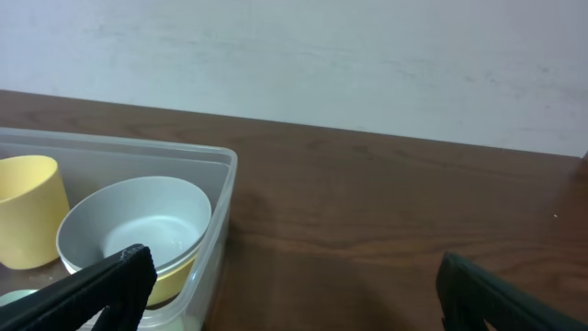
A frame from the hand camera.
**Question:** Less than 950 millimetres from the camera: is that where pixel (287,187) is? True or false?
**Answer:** True

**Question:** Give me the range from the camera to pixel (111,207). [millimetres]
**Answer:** 286 millimetres

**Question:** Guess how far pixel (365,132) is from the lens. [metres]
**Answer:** 0.610 metres

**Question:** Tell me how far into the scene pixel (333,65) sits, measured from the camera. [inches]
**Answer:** 21.2 inches

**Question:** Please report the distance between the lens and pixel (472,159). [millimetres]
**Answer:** 553 millimetres

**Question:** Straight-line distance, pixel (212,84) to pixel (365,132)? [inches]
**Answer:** 12.5 inches

